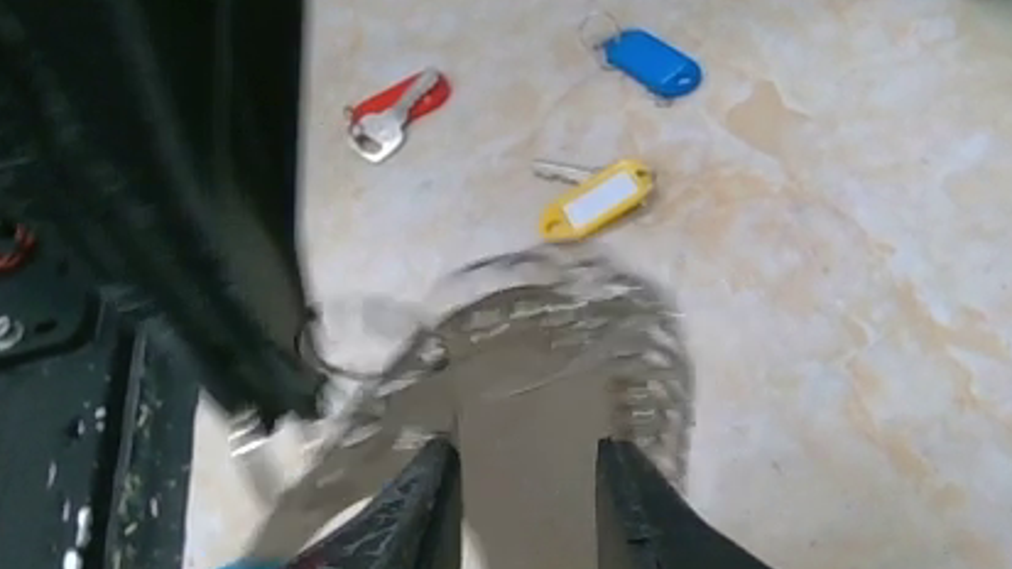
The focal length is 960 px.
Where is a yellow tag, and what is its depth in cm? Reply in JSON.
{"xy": [616, 187], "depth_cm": 37.5}
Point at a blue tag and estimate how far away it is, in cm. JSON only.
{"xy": [638, 52], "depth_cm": 41.2}
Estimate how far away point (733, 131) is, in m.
0.384
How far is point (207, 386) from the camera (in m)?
0.134
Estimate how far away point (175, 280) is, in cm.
12.2
